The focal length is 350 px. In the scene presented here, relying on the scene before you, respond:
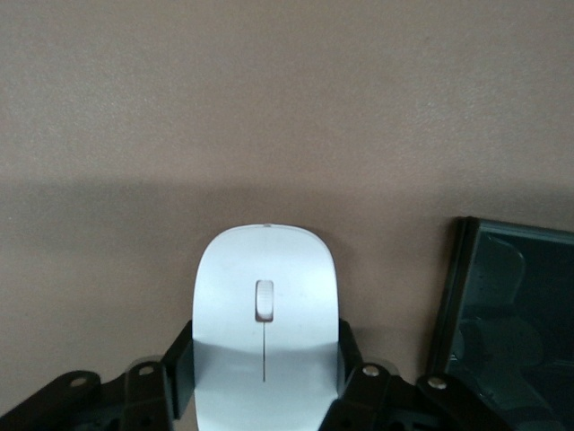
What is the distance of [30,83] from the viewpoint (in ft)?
0.46

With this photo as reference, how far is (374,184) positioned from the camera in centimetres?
14.1

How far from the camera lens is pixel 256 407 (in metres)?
0.13

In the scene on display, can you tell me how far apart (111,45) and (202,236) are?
0.08m

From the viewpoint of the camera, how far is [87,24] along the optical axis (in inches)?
5.37

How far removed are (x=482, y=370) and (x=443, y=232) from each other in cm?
5.6

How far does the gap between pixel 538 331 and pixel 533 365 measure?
1.4 centimetres

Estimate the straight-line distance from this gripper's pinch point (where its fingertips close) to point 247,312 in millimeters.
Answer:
41

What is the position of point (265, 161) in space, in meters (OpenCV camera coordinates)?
(-0.010, -0.024, 0.141)

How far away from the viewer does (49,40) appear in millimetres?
138

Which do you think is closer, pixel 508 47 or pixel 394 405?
pixel 394 405

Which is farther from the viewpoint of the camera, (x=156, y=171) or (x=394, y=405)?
(x=156, y=171)

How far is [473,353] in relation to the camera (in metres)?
0.14

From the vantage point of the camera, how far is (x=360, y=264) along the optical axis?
14.6cm

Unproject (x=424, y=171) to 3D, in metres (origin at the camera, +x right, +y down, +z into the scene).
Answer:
(0.054, -0.019, 0.140)

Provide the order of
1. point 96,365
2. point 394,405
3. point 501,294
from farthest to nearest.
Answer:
1. point 96,365
2. point 501,294
3. point 394,405

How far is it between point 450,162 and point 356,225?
4.5cm

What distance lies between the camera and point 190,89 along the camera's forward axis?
138mm

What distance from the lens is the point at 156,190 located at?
144mm

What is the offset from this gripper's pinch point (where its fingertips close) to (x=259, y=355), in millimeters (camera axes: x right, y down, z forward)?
(-1, -10, -31)

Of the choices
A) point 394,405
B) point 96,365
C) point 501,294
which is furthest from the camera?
point 96,365

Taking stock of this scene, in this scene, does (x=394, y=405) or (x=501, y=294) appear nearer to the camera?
(x=394, y=405)

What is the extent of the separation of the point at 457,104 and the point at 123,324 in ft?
0.55

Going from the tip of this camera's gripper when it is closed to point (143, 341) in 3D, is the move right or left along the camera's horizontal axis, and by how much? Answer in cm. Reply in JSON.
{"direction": "left", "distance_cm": 5.5}

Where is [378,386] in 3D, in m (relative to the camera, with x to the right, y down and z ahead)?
(0.027, 0.051, 0.106)

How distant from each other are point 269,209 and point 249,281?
0.100 ft
